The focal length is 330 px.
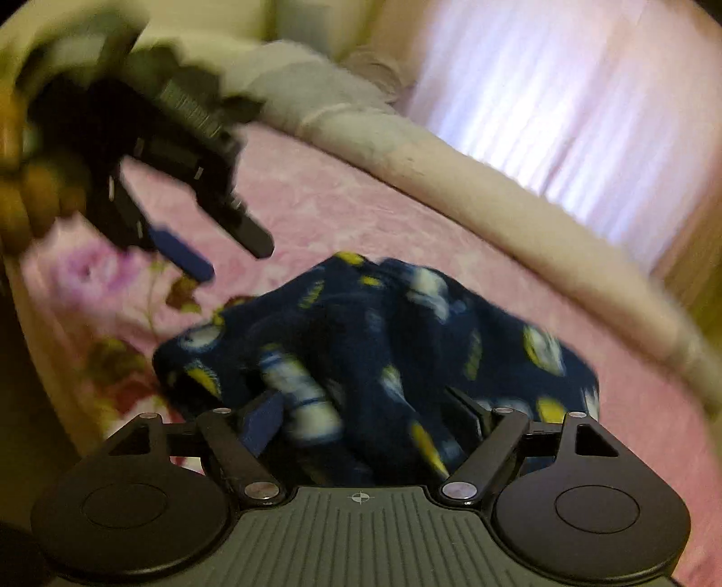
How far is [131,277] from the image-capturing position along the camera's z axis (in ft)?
0.803

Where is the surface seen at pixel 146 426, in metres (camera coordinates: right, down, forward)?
(-0.056, 0.032, 0.071)

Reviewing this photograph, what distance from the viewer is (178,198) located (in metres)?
0.379

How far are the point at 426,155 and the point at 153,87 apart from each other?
2.523 feet

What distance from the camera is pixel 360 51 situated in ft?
5.639

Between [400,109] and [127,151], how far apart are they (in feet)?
6.978

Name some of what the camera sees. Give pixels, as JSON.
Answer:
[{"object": "garment", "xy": [384, 342]}]

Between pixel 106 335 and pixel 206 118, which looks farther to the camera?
pixel 106 335

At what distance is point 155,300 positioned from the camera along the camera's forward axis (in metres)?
0.239

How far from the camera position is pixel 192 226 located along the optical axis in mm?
341

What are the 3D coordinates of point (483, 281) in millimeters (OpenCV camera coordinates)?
(206, -40, 524)

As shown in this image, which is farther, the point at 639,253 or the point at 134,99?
the point at 639,253

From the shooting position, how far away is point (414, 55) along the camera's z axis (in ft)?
5.370

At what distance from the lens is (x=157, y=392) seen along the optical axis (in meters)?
0.181

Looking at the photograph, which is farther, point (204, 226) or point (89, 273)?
point (204, 226)

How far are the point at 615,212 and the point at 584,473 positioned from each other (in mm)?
2155

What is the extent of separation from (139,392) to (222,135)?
0.527 feet

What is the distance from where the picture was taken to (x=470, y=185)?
71.5cm
